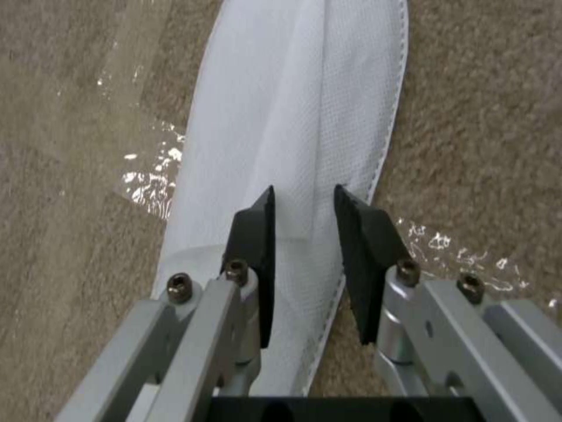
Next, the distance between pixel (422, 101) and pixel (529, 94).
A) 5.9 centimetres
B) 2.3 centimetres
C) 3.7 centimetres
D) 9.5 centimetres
C
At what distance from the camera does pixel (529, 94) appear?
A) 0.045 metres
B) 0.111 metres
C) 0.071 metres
B
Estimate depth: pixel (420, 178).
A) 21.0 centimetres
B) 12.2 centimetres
B
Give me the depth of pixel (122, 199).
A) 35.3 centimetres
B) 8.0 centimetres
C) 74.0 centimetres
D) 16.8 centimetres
D
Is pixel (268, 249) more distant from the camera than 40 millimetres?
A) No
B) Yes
B
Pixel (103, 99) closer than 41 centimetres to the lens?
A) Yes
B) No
A
